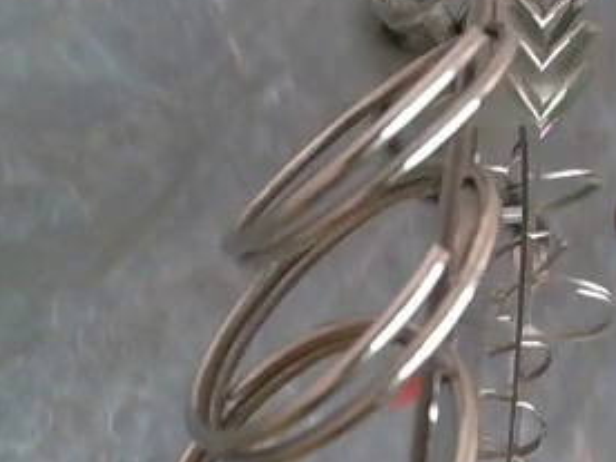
Prompt: Estimate depth: the surface at column 112, row 456. Use a full sentence.
Response: The depth of the surface at column 112, row 456 is 32.9 cm.

Prompt: Depth of the surface at column 112, row 416 from the viewer? Use a full sentence.
Response: The depth of the surface at column 112, row 416 is 33.5 cm.

Prompt: If I'm looking through this camera, how far away is the surface at column 30, row 210? Use a full sentence.
Response: The surface at column 30, row 210 is at a depth of 35.6 cm.

Prompt: Can you tell how far the surface at column 391, row 68 is from the camera? Use a full sentence.
Response: From the look of it, the surface at column 391, row 68 is 50.0 cm from the camera.

Prompt: Work out how far the surface at column 3, row 411 is from the camera's viewpoint. Use a full sentence.
Response: The z-distance from the camera to the surface at column 3, row 411 is 31.7 cm.

Prompt: What's the distance from my viewpoint to the surface at column 612, row 68? Use a full sentence.
Response: The camera sees the surface at column 612, row 68 at a depth of 62.2 cm.

Prompt: the depth at the surface at column 47, row 27? Use a full sentence.
Response: The distance from the camera to the surface at column 47, row 27 is 39.8 cm.

Prompt: Please estimate how far the surface at column 3, row 411 lies from the surface at column 391, row 68. Use a full sentence.
Response: The segment joining the surface at column 3, row 411 and the surface at column 391, row 68 has a length of 28.6 cm.

